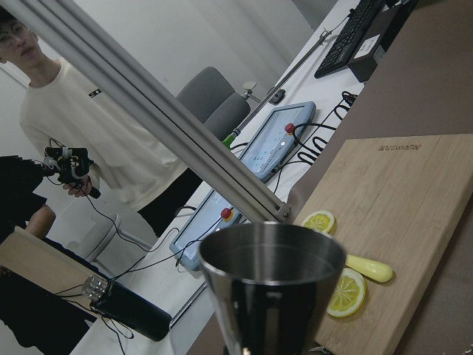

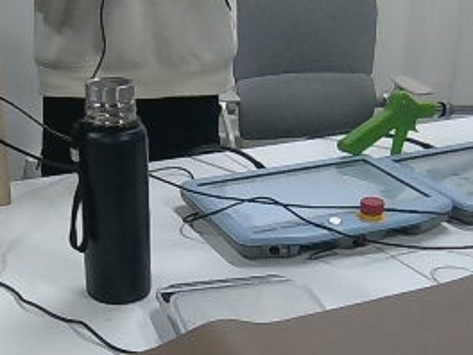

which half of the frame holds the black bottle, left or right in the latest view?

left

